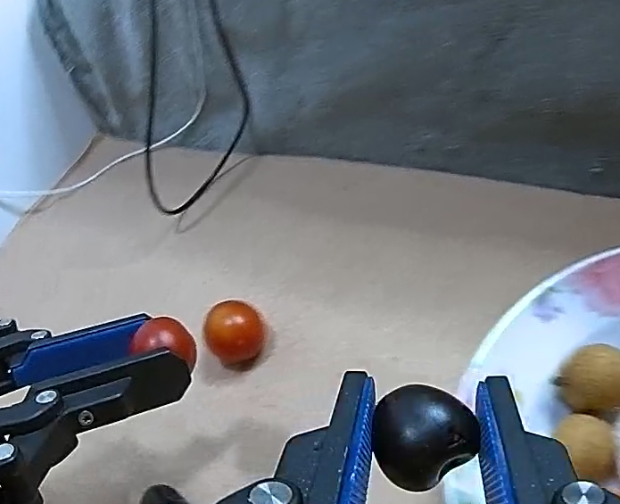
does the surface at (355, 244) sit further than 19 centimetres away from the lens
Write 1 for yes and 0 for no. 1
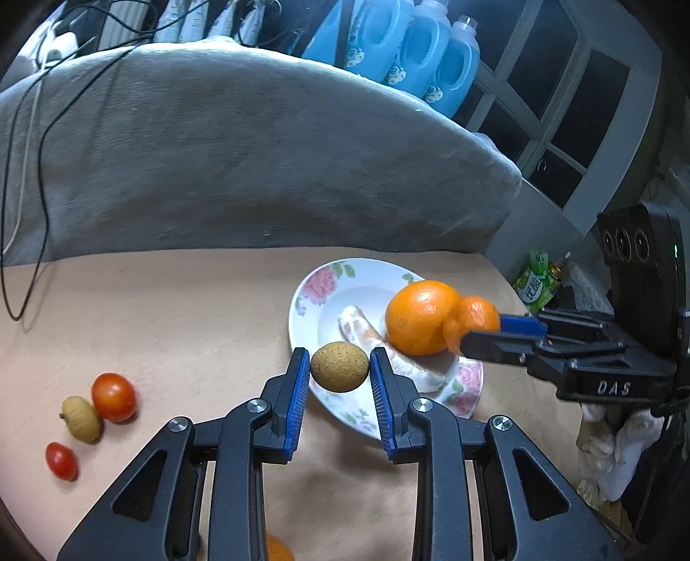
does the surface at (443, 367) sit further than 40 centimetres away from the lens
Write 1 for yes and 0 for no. 0
